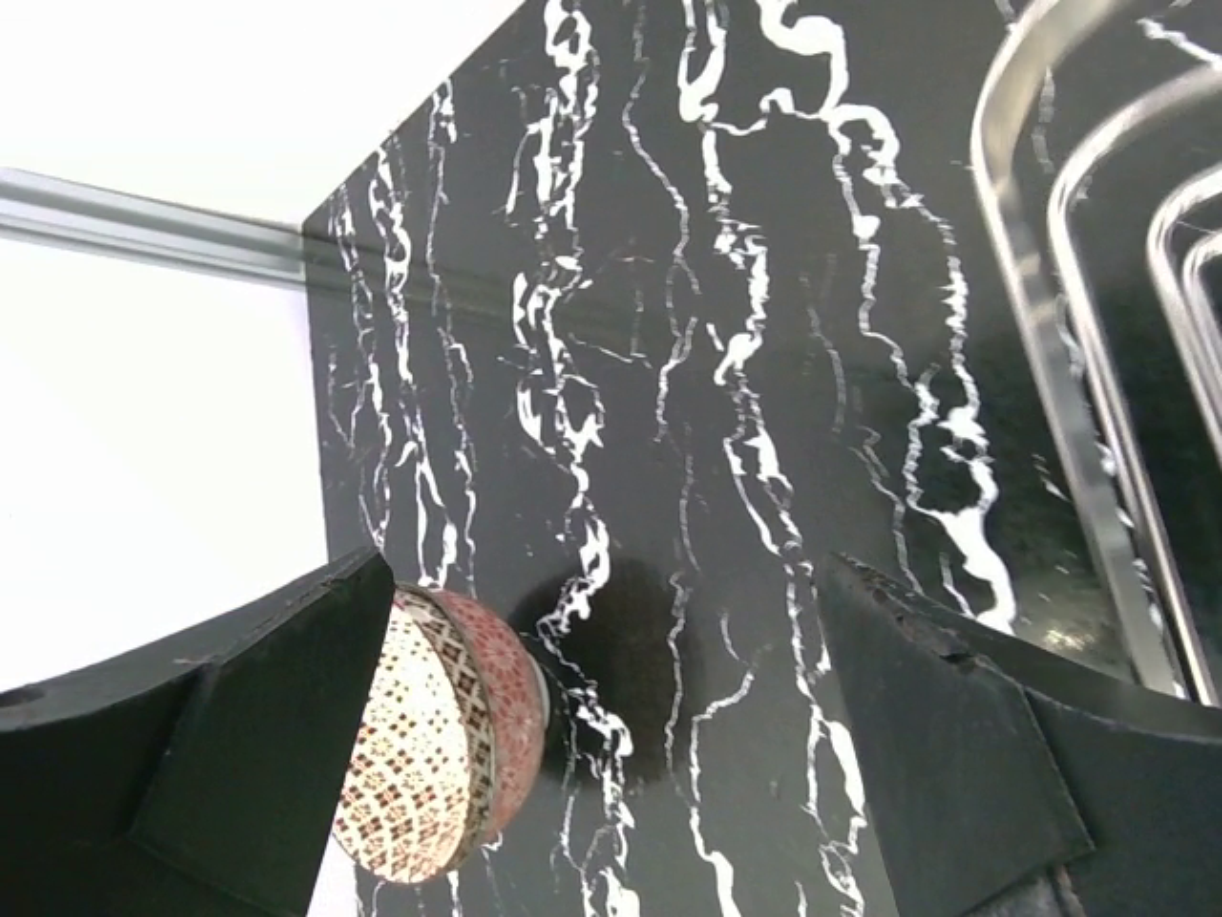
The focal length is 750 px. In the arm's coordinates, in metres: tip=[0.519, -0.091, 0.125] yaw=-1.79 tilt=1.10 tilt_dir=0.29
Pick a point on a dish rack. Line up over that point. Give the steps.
Dish rack: at (1117, 505)
Where the gripper would land: (856, 538)
Error right in the picture ≈ 0.069 m
Error up in the picture ≈ 0.012 m
Picture right, in the arm's axes = (cos(yaw), sin(yaw)) = (cos(-1.79), sin(-1.79)) = (-0.217, -0.976)
Picture up, in the arm's axes = (-sin(yaw), cos(yaw)) = (0.976, -0.217)
Move = error right * picture right + error up * picture up = 0.069 * (-0.217, -0.976) + 0.012 * (0.976, -0.217) = (-0.003, -0.070) m
Goal = tip + move = (0.519, -0.091) + (-0.003, -0.070) = (0.516, -0.161) m
Length of the move = sqrt((-0.003)^2 + (-0.070)^2) = 0.070 m
Lined up already (within 0.02 m)? 0.070 >= 0.02, so no
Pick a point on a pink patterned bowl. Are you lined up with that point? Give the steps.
Pink patterned bowl: at (443, 768)
Where the gripper would land: (856, 538)
Error right in the picture ≈ -0.122 m
Error up in the picture ≈ -0.087 m
Picture right, in the arm's axes = (cos(yaw), sin(yaw)) = (cos(-1.79), sin(-1.79)) = (-0.217, -0.976)
Picture up, in the arm's axes = (-sin(yaw), cos(yaw)) = (0.976, -0.217)
Move = error right * picture right + error up * picture up = -0.122 * (-0.217, -0.976) + (-0.087) * (0.976, -0.217) = (-0.058, 0.138) m
Goal = tip + move = (0.519, -0.091) + (-0.058, 0.138) = (0.461, 0.047) m
Length of the move = sqrt((-0.058)^2 + 0.138^2) = 0.150 m
Lined up (within 0.02 m)? 0.150 >= 0.02, so no
